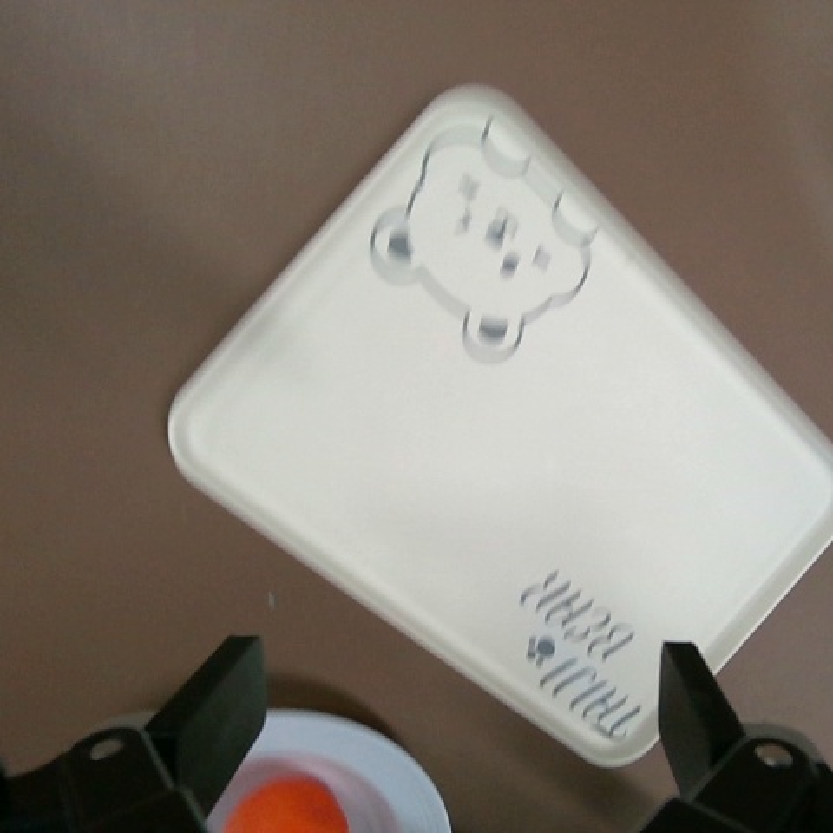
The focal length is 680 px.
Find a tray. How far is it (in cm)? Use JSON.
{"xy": [518, 436], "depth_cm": 40.8}
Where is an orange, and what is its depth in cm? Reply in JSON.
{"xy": [283, 806], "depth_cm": 38.2}
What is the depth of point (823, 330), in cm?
44.3
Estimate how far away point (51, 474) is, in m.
0.36
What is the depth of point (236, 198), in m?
0.35
